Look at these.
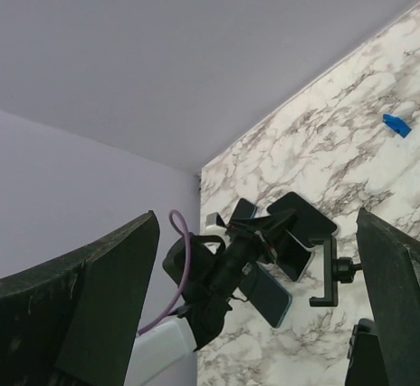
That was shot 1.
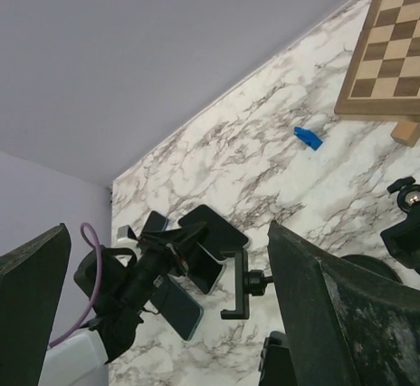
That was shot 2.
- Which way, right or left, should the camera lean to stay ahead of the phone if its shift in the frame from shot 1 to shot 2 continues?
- Left.
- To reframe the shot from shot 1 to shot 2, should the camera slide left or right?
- Right.
